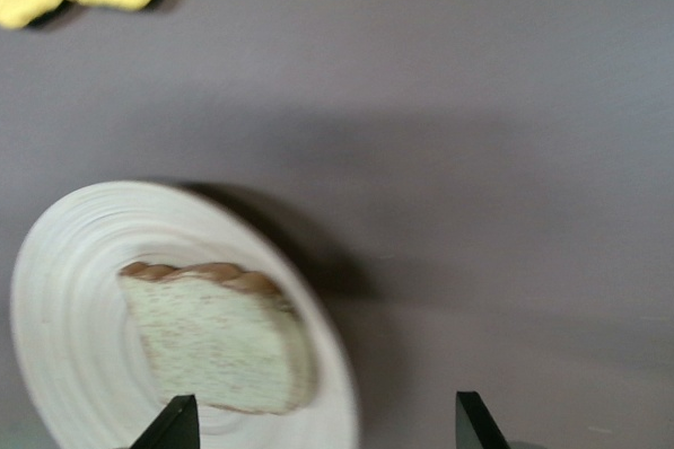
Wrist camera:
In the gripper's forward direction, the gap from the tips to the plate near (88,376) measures 21.0cm.
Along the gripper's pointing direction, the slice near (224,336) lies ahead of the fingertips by 12.8cm.
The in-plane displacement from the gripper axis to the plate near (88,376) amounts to 22.2cm left and 8.3cm down.
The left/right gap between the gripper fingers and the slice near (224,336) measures 7.7cm left.
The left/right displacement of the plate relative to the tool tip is 22.2cm left.
